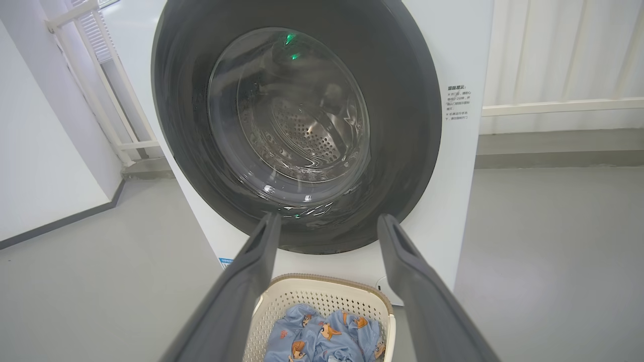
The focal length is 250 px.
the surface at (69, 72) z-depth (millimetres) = 1537
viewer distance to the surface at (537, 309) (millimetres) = 545
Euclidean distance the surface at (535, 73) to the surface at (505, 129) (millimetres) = 295
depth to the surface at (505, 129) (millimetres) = 1252
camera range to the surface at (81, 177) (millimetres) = 1380
